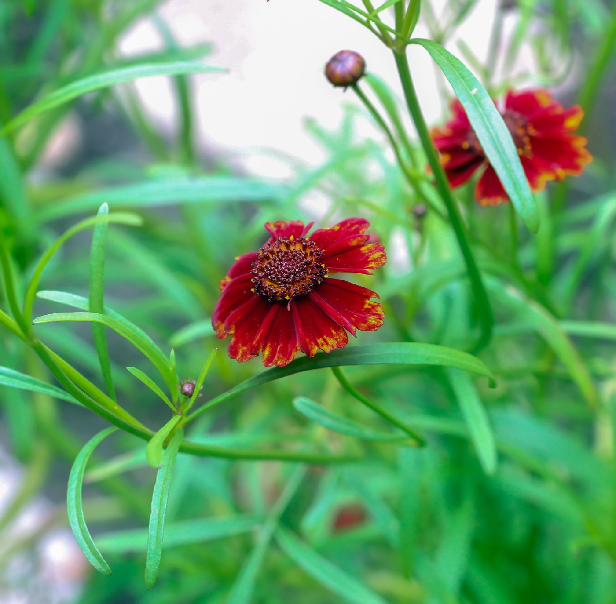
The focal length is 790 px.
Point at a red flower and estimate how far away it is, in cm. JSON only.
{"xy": [298, 292], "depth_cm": 13.8}
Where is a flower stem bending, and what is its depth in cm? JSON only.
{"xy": [448, 200], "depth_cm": 14.0}
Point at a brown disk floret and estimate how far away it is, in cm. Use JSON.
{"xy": [287, 268], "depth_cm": 13.7}
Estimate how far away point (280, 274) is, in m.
0.137
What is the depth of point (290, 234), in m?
0.147
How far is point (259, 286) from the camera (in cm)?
14.0
